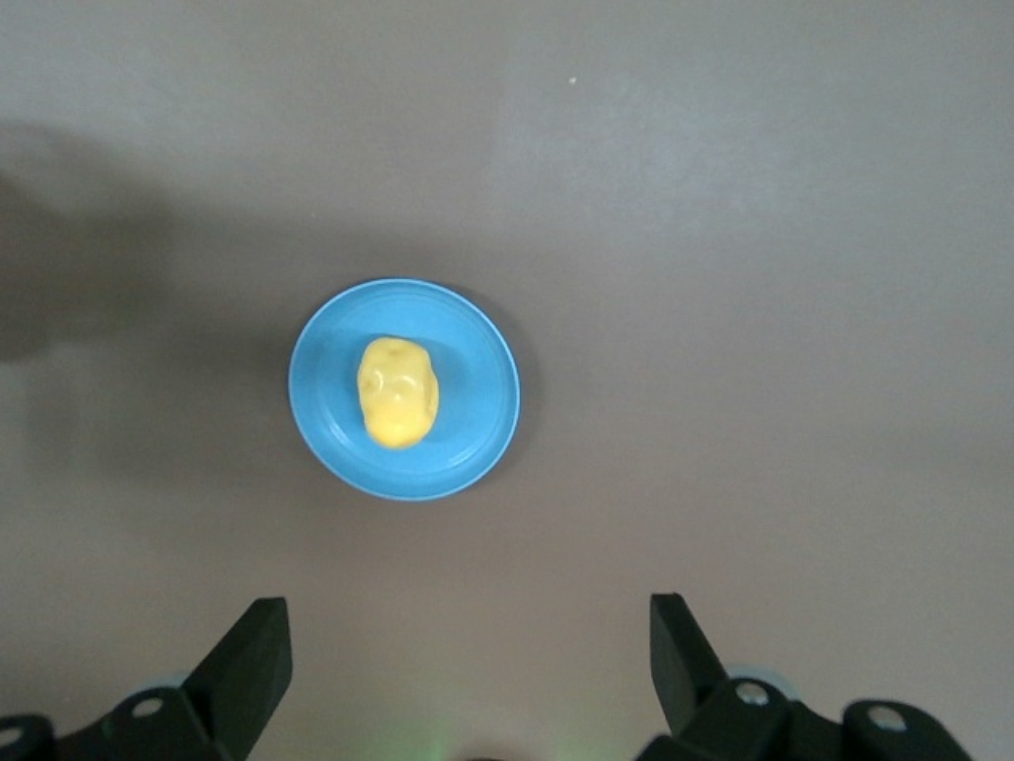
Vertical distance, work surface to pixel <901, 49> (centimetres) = 0.0
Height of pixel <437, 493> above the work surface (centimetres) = 2.0
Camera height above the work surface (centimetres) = 51.4
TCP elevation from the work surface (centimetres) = 37.6
